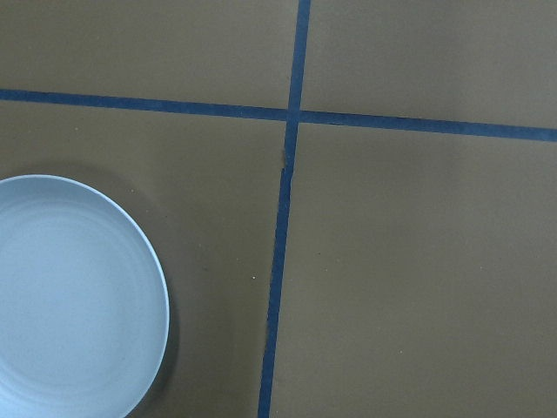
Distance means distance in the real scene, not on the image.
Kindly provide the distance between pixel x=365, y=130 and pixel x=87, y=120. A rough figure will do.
248 millimeters
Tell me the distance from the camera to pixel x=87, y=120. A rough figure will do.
363 millimeters
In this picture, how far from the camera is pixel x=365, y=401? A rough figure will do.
344 millimeters
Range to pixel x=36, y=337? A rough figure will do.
366 millimeters
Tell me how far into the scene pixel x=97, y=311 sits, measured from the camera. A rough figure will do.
360 millimeters
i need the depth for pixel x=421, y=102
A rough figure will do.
336 millimeters
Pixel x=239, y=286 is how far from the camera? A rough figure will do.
353 millimeters
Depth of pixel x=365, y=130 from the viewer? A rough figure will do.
340 millimeters
